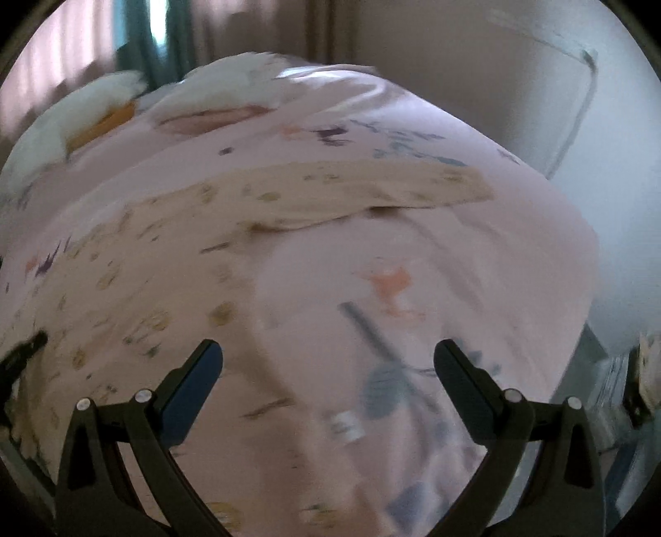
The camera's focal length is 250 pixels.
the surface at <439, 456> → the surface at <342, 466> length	61 millimetres
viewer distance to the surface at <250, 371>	146 millimetres
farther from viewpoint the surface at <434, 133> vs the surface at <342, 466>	The surface at <434, 133>
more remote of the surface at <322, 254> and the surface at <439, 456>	The surface at <322, 254>
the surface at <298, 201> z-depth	259 millimetres
